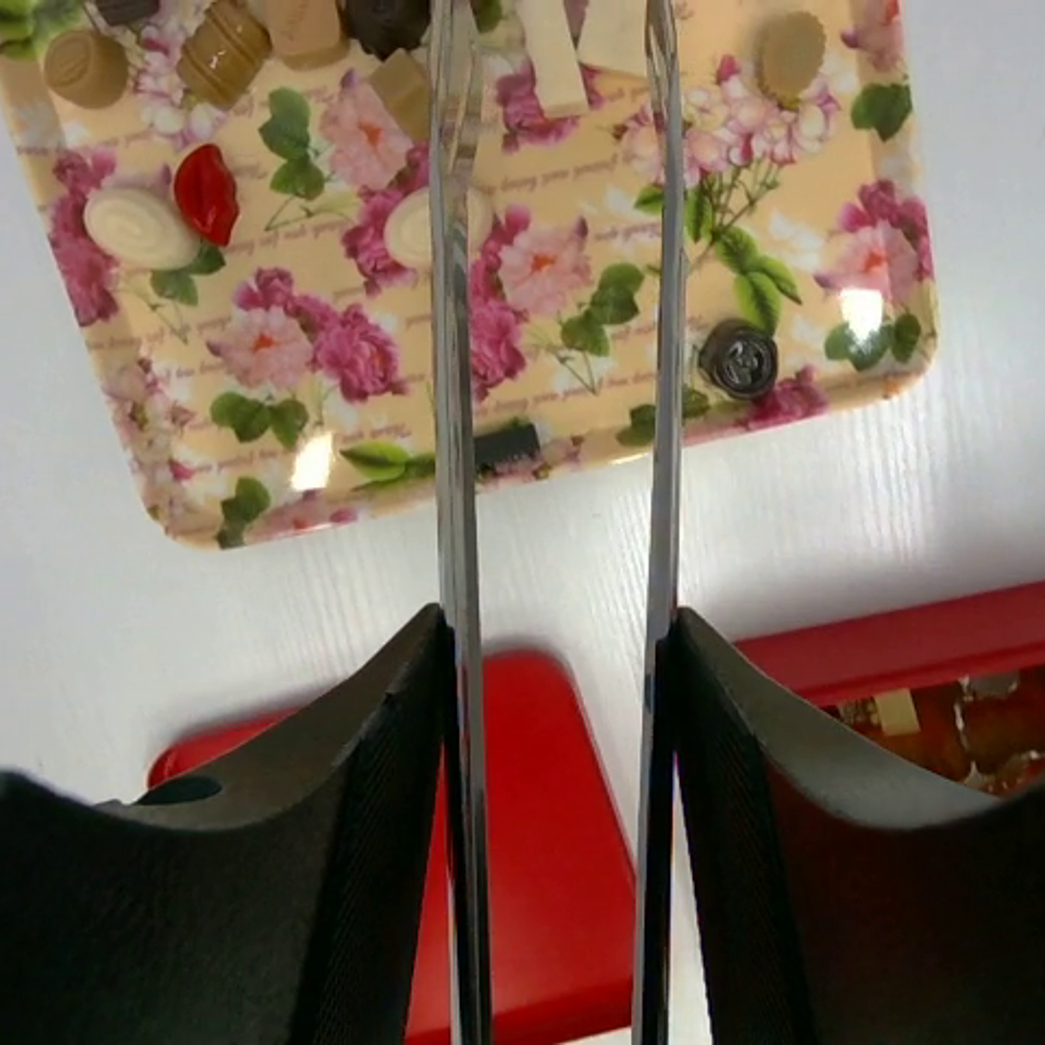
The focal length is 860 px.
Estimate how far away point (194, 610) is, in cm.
34.4
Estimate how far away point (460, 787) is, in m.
0.131
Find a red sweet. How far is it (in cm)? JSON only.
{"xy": [205, 183], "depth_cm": 28.9}
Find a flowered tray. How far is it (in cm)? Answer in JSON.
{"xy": [262, 369], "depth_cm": 31.6}
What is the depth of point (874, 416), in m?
0.319
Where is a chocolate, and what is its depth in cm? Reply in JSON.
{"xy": [83, 64], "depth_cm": 28.1}
